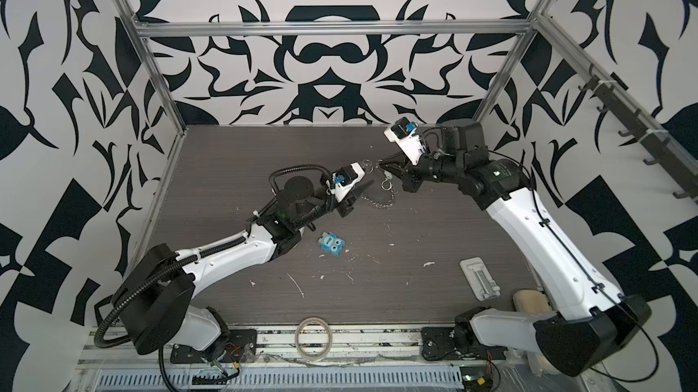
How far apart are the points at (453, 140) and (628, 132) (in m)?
0.403
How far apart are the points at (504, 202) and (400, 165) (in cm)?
21.3
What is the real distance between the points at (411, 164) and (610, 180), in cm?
50.5
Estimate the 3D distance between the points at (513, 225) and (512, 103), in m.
0.747
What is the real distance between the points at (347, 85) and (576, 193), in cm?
74.0
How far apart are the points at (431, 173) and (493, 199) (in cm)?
13.3
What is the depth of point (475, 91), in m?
1.148
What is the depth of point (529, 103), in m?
0.966
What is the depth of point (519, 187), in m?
0.484
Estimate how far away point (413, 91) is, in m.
1.151
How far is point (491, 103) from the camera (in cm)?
115.9
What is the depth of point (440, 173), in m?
0.600
